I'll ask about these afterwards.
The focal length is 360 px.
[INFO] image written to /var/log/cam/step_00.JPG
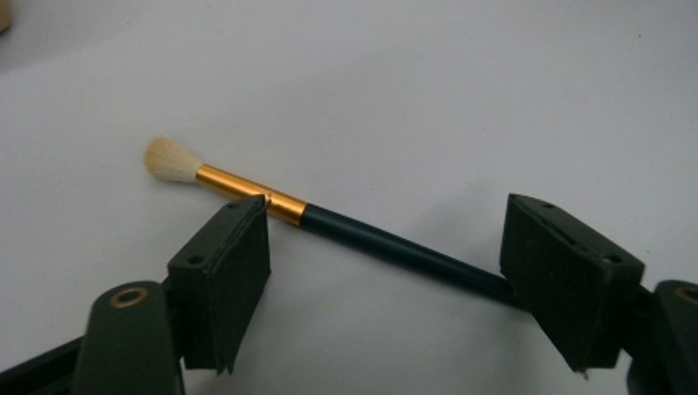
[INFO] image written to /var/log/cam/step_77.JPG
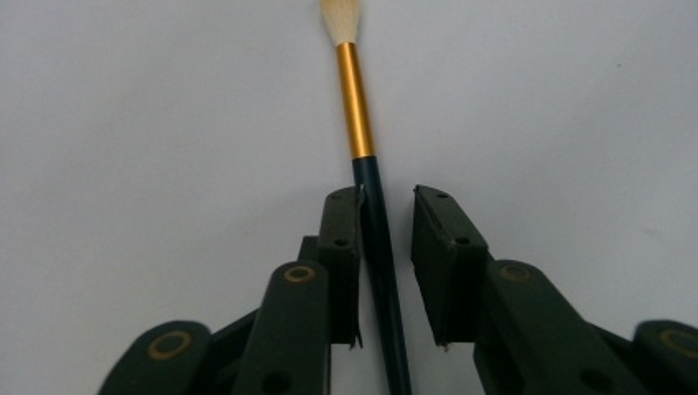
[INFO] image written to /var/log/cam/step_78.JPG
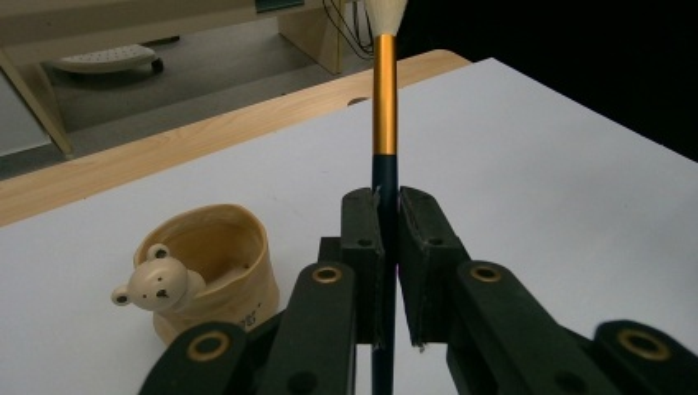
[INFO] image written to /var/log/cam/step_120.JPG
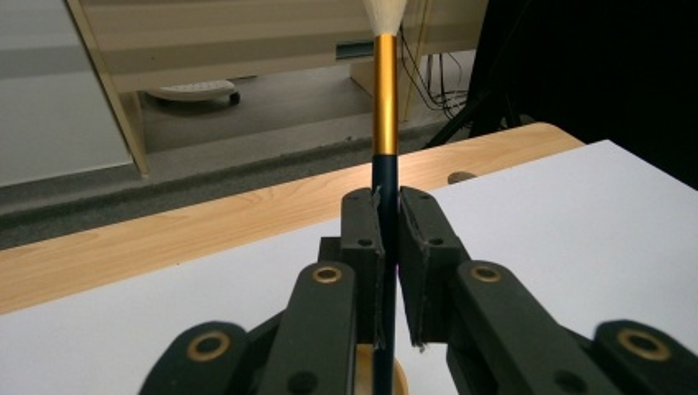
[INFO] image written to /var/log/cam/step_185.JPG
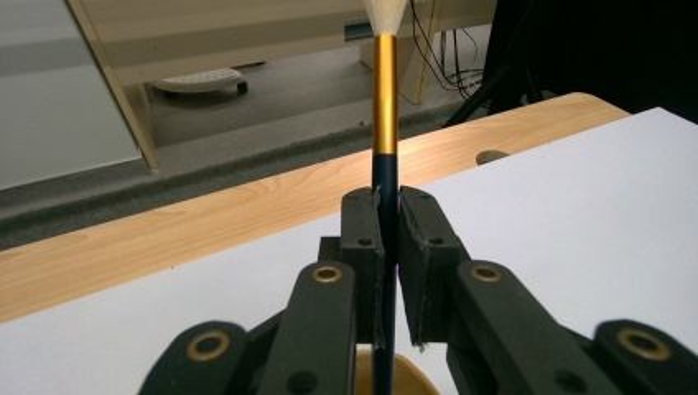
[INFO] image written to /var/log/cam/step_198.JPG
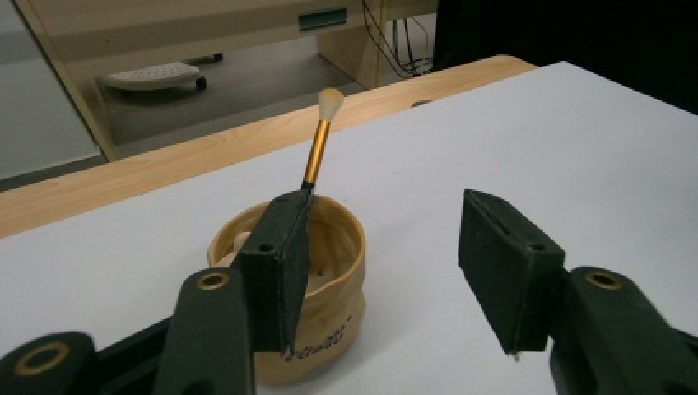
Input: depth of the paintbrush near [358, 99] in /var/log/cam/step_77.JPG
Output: Roughly 10.9 cm
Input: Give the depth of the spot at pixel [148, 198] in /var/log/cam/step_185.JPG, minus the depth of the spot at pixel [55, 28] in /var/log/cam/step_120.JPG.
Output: 25.2 cm
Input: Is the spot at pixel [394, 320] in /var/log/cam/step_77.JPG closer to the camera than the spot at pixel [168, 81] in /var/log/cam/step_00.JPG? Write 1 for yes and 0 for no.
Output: 1
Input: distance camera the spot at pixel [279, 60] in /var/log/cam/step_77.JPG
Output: Roughly 11.4 cm
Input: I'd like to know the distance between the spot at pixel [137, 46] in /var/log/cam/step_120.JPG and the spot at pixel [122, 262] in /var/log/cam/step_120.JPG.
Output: Roughly 103.6 cm
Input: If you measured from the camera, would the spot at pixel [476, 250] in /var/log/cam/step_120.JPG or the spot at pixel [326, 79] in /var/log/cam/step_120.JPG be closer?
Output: The spot at pixel [476, 250] in /var/log/cam/step_120.JPG
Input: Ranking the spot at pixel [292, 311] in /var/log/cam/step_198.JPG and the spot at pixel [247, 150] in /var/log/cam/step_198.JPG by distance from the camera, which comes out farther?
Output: The spot at pixel [247, 150] in /var/log/cam/step_198.JPG
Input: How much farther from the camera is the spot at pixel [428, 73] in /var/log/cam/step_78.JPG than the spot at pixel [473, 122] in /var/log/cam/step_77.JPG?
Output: 46.9 cm
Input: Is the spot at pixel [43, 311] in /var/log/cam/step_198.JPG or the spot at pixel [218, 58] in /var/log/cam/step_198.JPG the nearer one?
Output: The spot at pixel [43, 311] in /var/log/cam/step_198.JPG
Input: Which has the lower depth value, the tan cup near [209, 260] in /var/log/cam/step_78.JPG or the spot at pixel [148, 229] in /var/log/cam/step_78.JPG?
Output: The tan cup near [209, 260] in /var/log/cam/step_78.JPG
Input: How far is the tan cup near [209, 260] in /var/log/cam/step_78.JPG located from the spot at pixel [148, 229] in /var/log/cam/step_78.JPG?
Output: Roughly 9.4 cm
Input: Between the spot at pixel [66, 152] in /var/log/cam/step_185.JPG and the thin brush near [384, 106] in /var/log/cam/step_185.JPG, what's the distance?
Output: Roughly 141.5 cm
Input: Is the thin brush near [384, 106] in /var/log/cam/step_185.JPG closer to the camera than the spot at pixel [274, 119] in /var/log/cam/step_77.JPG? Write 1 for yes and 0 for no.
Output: 1
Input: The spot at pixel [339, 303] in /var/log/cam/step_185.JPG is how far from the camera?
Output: Roughly 6.2 cm
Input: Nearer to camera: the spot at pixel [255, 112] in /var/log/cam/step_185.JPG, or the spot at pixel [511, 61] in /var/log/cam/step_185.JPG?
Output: The spot at pixel [511, 61] in /var/log/cam/step_185.JPG
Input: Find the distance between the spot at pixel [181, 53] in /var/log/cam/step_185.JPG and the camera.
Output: Roughly 114.7 cm
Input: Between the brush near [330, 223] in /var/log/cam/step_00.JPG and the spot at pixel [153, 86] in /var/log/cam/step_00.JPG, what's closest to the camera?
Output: The brush near [330, 223] in /var/log/cam/step_00.JPG
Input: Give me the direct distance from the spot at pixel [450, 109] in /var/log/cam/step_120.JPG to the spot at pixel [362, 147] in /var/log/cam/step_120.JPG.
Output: Roughly 61.5 cm
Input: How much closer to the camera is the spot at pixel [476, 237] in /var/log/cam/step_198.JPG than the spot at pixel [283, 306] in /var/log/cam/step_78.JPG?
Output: 18.1 cm
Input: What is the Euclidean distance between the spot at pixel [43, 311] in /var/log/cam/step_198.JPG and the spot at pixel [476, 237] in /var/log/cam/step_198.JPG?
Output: Roughly 27.8 cm
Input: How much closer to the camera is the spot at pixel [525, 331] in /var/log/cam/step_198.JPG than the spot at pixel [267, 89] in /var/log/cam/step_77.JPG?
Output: 3.8 cm
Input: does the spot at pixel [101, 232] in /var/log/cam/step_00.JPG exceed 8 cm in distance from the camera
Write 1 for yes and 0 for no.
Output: 1
